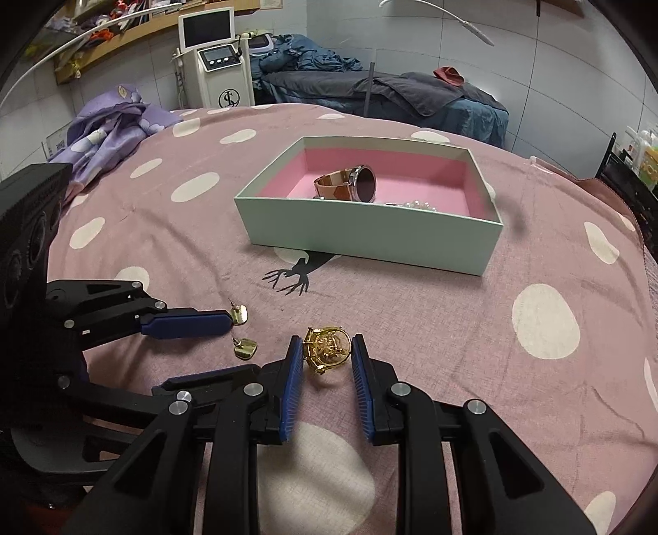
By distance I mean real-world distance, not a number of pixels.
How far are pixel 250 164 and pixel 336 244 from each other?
216 mm

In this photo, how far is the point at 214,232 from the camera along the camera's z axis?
22.2 centimetres

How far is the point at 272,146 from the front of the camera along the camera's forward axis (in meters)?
0.352

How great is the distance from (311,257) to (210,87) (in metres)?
1.459

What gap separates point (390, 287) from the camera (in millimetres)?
171

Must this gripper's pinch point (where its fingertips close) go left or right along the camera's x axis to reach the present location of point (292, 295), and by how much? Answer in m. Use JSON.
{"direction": "left", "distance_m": 0.026}

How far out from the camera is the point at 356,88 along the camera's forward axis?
791 mm

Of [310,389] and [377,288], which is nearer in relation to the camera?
[310,389]

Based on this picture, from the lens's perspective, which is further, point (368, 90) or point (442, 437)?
point (368, 90)

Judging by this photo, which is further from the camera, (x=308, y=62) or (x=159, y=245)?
(x=308, y=62)

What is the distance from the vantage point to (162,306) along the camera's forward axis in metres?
0.128

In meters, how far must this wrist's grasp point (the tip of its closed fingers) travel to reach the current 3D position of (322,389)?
0.023

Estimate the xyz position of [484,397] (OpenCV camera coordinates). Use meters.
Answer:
(0.085, 0.066, 0.107)

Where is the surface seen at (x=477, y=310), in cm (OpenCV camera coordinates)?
(10.1, 2.2, 14.9)

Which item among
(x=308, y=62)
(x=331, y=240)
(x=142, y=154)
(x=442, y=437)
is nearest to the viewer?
(x=442, y=437)

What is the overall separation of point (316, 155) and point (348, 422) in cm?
28.3

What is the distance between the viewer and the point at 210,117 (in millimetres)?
469

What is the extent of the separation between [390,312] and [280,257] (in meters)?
0.098

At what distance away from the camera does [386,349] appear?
0.139 m

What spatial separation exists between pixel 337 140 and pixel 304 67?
1.730 meters

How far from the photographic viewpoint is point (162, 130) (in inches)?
18.38

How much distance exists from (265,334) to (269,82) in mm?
1893

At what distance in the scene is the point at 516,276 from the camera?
16.2 cm

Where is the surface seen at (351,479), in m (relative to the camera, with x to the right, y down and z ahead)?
(0.010, 0.089, 0.085)

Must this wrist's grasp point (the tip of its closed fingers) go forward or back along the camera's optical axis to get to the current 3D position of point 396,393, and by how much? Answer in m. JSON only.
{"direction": "back", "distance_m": 0.054}

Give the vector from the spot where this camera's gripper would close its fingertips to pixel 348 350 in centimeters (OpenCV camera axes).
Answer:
(0.9, 0.2, 0.0)

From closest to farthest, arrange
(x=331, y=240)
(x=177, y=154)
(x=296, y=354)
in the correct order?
(x=296, y=354), (x=331, y=240), (x=177, y=154)
